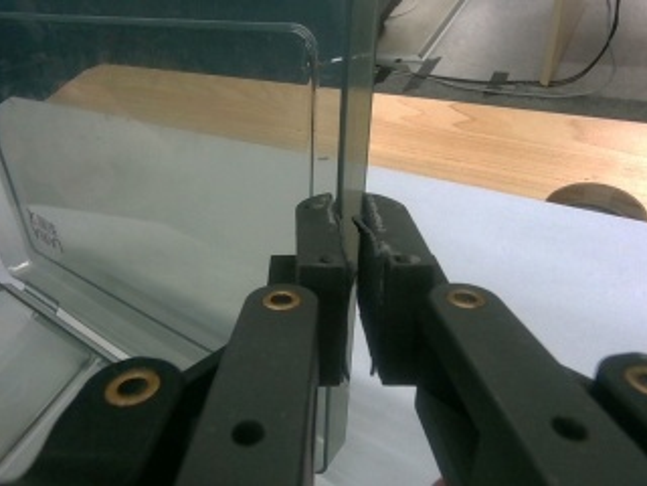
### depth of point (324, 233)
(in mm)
It's roughly 88 mm from the lens.

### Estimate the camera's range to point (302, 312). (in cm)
About 6.9 cm.

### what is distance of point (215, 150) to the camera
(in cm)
Approximately 13.7 cm.

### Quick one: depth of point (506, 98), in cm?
The camera is 140.8 cm from point (506, 98).

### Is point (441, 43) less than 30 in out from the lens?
no

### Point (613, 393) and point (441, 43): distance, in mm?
Somewhere around 1896 mm.

